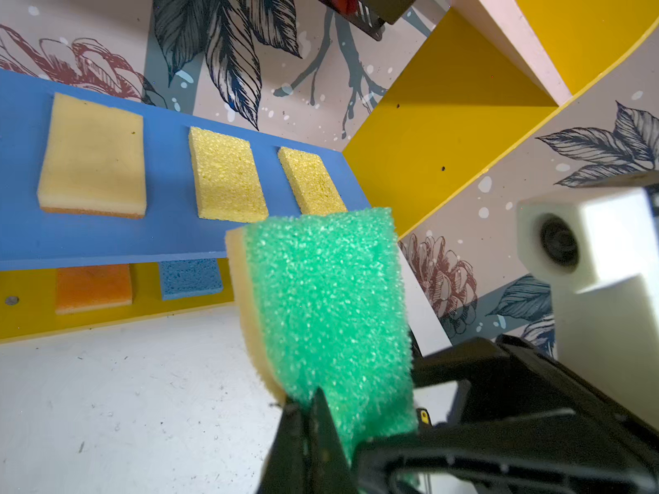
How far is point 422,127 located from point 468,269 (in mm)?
417

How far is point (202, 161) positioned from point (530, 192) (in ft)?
2.123

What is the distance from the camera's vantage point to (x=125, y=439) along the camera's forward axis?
0.865 ft

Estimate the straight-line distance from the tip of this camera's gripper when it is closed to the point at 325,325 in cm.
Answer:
2.5

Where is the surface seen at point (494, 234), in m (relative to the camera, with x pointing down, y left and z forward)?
(-0.028, -0.373, 0.673)

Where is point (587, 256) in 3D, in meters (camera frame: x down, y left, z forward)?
(0.003, -0.086, 0.102)

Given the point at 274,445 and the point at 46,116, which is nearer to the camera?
the point at 274,445

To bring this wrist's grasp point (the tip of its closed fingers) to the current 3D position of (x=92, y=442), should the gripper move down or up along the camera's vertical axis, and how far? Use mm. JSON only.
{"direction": "down", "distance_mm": 127}

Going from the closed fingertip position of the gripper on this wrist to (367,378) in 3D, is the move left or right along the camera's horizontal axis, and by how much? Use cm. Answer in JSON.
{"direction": "right", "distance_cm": 2.4}

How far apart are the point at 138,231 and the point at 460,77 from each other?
0.426m

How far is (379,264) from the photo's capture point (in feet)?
0.378

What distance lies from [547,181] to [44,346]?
0.831 m

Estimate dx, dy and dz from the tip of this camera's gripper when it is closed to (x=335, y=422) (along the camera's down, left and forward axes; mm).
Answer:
(8, -12, 4)

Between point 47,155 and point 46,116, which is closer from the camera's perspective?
point 47,155

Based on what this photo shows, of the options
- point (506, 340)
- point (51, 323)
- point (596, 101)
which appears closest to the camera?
point (506, 340)

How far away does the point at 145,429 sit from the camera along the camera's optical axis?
0.908 ft

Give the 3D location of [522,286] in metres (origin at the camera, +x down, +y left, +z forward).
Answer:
(0.078, -0.409, 0.639)

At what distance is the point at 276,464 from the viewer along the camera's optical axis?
64 millimetres

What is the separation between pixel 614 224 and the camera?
0.314 ft

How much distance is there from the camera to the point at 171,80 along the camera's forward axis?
1.478ft

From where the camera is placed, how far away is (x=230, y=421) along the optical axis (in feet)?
1.075

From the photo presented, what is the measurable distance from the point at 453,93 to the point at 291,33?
297mm

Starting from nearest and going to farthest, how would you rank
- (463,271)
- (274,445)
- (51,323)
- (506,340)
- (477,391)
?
(274,445) < (477,391) < (506,340) < (51,323) < (463,271)

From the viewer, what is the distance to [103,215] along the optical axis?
219 millimetres

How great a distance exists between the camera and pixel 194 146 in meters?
0.304

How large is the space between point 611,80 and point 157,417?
849mm

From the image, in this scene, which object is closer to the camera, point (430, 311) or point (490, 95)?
point (490, 95)
